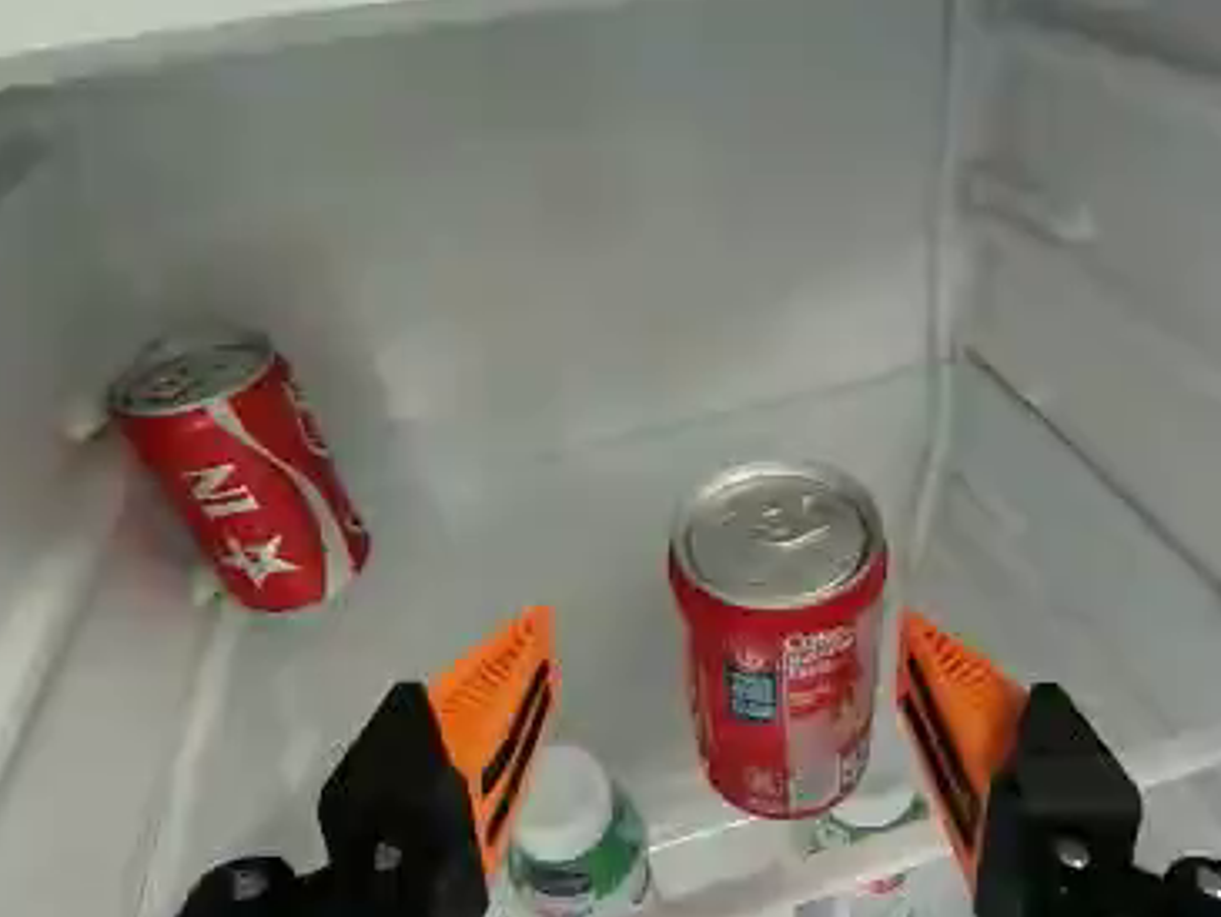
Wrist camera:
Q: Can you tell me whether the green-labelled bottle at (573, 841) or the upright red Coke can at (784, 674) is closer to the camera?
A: The upright red Coke can.
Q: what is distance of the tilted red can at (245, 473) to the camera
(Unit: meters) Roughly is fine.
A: Approximately 0.29 m.
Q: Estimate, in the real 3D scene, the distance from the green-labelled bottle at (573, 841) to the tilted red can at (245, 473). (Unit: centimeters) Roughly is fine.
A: Approximately 18 cm.
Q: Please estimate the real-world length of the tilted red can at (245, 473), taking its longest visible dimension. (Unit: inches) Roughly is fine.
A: Approximately 4 in.
